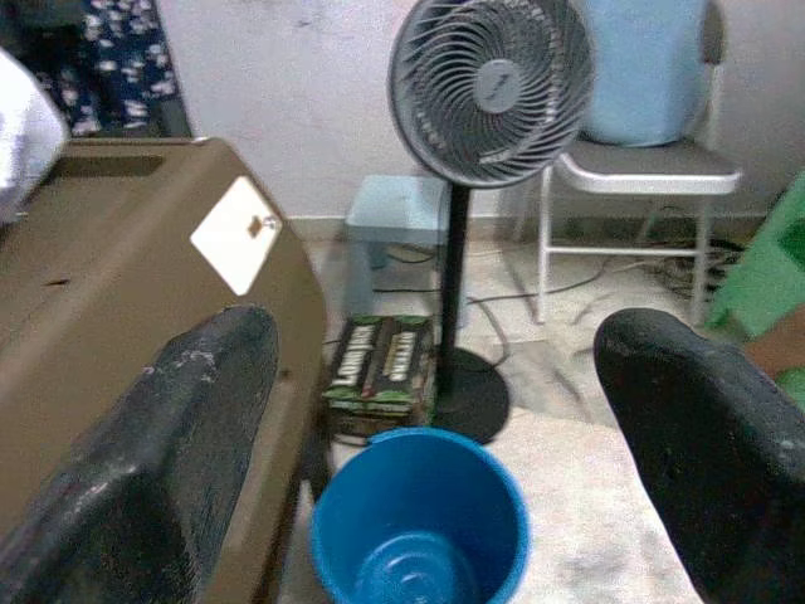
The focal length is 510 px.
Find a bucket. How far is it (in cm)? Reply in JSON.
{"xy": [421, 521], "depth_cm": 82.0}
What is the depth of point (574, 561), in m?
0.81
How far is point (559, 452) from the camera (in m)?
0.97
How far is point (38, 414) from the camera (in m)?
0.20
